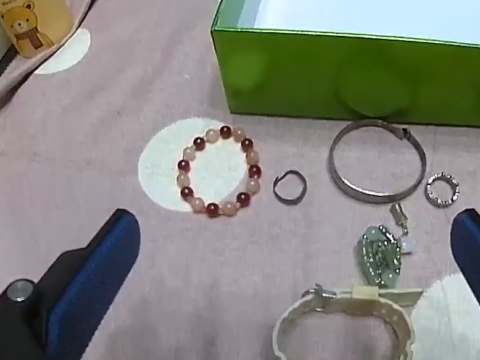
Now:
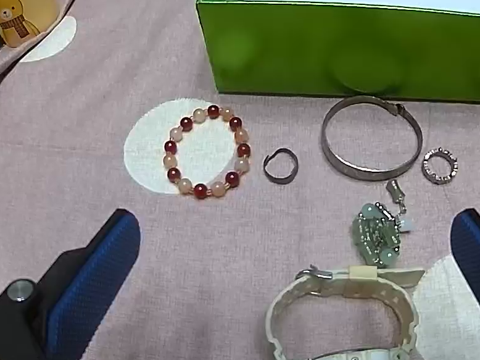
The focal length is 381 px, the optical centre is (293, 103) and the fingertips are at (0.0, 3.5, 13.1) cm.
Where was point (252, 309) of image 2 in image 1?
[259, 323]
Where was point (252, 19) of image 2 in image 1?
[264, 44]
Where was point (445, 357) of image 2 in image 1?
out of view
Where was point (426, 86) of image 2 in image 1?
[431, 109]
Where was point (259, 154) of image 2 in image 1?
[269, 175]
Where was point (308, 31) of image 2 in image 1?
[319, 56]
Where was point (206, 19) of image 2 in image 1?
[220, 42]
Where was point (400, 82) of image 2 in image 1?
[406, 105]
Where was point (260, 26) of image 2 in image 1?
[272, 50]
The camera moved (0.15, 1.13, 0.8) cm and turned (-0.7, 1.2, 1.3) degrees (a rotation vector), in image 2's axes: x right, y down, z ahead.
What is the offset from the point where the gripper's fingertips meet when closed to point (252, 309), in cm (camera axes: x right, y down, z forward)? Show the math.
Same point in image 1: (259, 323)
Lens distortion: too large to triangulate
Estimated depth ~ 16.3 cm
Right of the camera ~ -2.0 cm
Down from the camera ~ 9.9 cm
Offset = (right, down, depth) - fingertips = (-2.0, 9.9, 16.3) - (0.0, 3.5, 13.1) = (-2.0, 6.4, 3.2) cm
Between the fingers? no
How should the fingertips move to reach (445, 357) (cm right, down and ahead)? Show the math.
Same point in image 1: out of view, so can't triangulate
Estimated depth ~ 14.2 cm
Right of the camera ~ 7.4 cm
Down from the camera ~ 12.2 cm
Offset = (right, down, depth) - fingertips = (7.4, 12.2, 14.2) - (0.0, 3.5, 13.1) = (7.4, 8.7, 1.1) cm
Between the fingers? no
